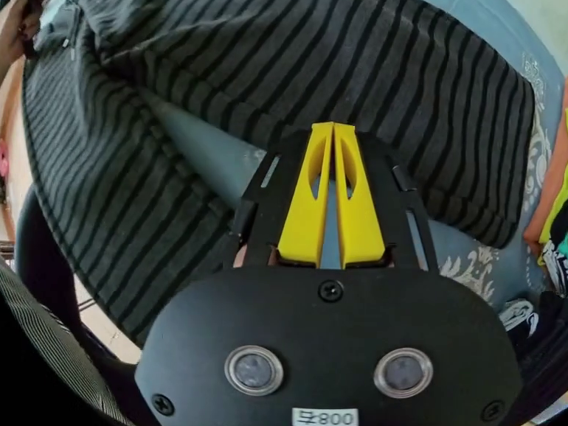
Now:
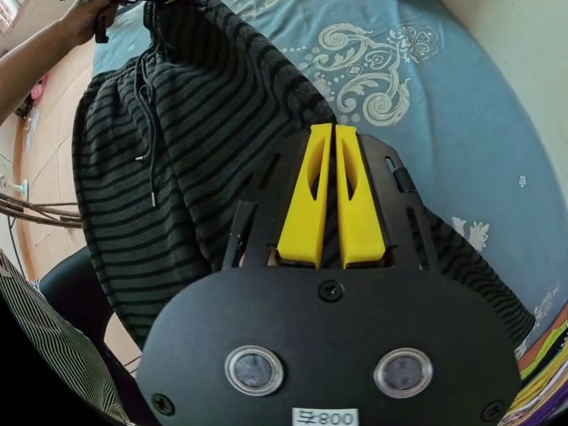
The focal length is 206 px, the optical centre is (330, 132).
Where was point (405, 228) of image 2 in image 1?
on the gripper
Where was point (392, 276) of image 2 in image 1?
on the gripper
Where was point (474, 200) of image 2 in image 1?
out of view
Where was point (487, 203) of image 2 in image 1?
out of view
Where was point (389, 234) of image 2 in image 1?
on the gripper
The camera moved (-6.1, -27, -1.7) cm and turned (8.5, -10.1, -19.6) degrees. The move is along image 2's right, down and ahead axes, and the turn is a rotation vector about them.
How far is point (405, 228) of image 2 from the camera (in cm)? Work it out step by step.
In image 1: it moves with the camera, so can't triangulate
Depth ≈ 6.5 cm
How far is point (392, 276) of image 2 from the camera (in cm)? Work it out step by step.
In image 1: it moves with the camera, so can't triangulate
Depth ≈ 4.7 cm
